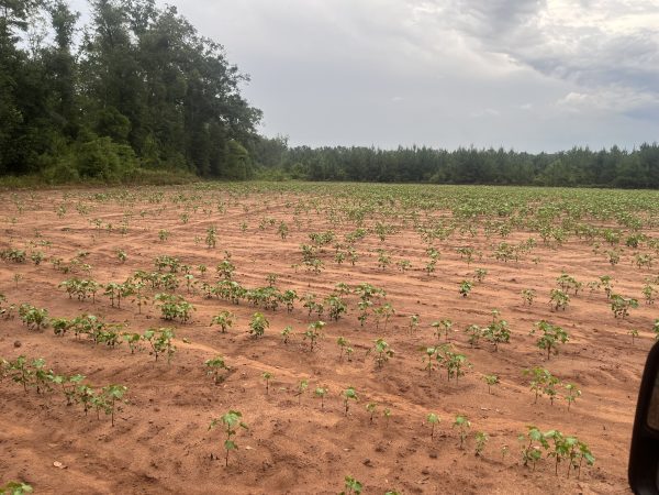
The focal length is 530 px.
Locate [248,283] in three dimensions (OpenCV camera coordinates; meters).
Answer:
(-1.31, 0.58, 8.55)

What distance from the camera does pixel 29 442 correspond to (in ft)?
12.6

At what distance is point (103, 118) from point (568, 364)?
4230 cm

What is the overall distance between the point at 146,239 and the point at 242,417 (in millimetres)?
9705

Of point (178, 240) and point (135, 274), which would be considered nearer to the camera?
point (135, 274)

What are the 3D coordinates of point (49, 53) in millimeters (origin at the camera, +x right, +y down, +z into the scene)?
(-17309, -12004, 32594)

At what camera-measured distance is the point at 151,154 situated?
4531 cm

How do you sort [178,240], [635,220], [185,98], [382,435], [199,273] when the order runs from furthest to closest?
[185,98], [635,220], [178,240], [199,273], [382,435]

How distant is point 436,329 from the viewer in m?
6.39

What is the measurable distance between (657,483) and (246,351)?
4480 mm

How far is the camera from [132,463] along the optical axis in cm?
363

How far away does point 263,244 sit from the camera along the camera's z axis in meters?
12.5

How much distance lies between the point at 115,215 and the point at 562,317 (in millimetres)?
15129

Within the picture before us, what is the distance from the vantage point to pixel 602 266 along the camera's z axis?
10.5 meters

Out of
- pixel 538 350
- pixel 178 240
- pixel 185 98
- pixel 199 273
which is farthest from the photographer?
pixel 185 98

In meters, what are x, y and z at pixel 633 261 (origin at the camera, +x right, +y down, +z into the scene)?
(6.21, 0.28, 10.76)

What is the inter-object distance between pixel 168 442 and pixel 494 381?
2858 millimetres

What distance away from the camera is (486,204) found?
82.2ft

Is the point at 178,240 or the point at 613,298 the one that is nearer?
the point at 613,298

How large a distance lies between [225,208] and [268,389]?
1793 cm

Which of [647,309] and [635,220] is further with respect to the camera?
[635,220]

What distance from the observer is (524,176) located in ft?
258

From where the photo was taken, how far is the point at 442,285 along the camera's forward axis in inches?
340
